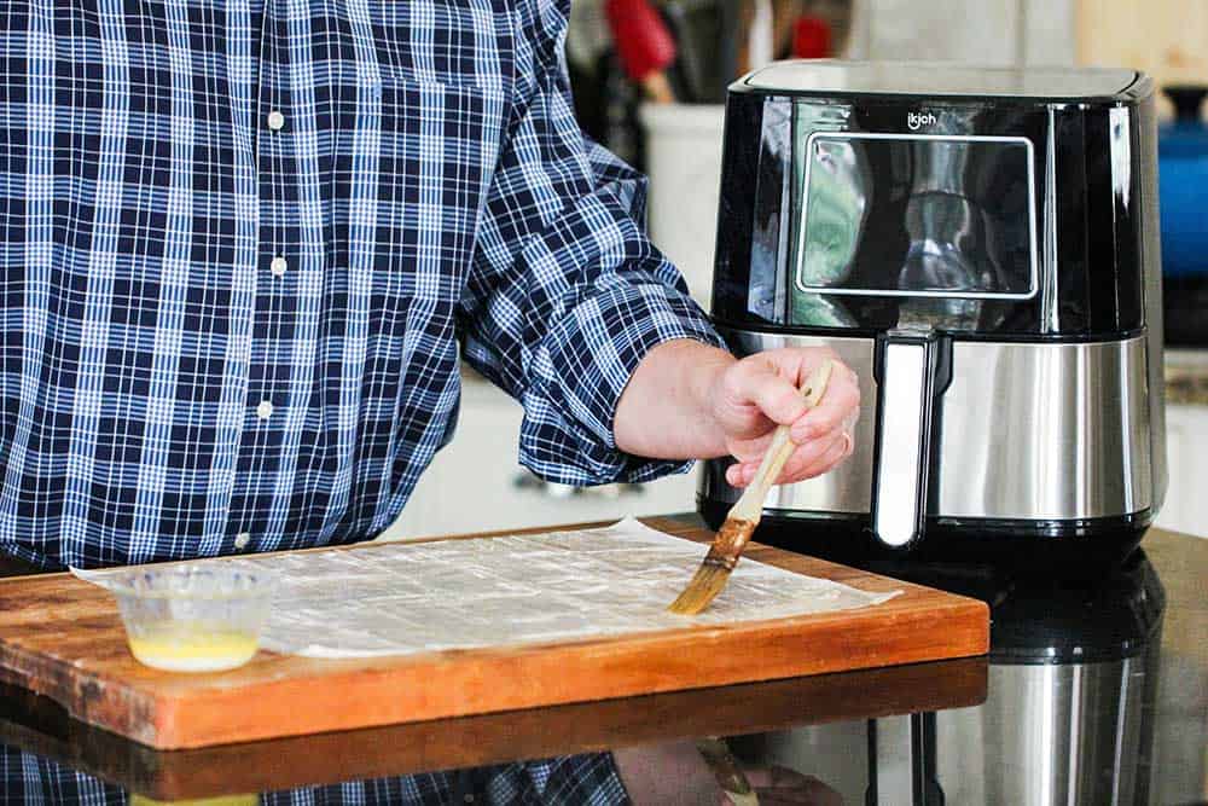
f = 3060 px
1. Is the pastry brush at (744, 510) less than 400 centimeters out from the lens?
yes
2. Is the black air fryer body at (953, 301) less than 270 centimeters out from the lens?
yes
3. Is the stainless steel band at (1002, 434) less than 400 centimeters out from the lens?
yes
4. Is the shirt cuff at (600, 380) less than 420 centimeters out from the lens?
yes
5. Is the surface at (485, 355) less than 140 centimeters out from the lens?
no
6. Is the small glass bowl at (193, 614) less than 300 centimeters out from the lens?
yes
